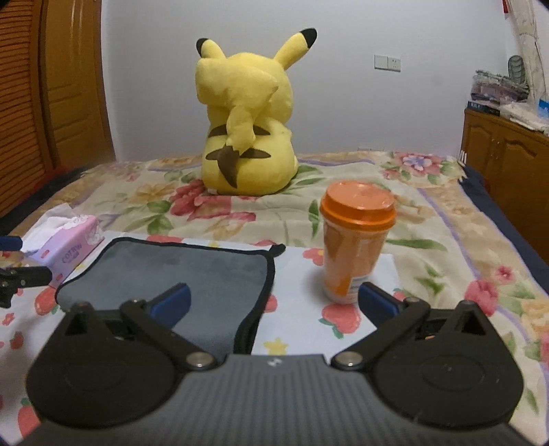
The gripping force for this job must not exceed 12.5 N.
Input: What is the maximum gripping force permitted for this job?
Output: 12.5 N
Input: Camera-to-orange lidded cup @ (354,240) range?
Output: 0.24 m
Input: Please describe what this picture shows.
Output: Black gripper fingers extend over a table with a floral cloth, on which there are a yellow plush toy, an orange-lidded container, a dark grey flat item and a pink and white box.
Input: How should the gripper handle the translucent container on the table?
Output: Grasp it gently around its sides and keep it upright so that the contents do not spill.
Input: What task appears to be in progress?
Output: Tabletop object manipulation
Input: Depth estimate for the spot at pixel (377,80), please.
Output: 1.27 m
